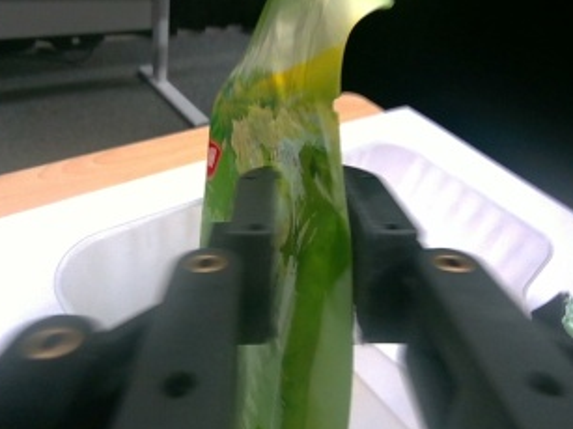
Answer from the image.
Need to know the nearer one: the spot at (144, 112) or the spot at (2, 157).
The spot at (2, 157)
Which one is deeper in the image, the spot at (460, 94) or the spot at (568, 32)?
The spot at (460, 94)
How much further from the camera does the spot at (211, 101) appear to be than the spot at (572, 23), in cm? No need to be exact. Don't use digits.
Eighty-five centimetres
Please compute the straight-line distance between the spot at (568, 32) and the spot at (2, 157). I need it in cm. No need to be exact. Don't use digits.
One hundred fifty-seven centimetres
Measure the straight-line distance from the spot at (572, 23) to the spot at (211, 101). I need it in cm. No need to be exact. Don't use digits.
One hundred twenty-eight centimetres
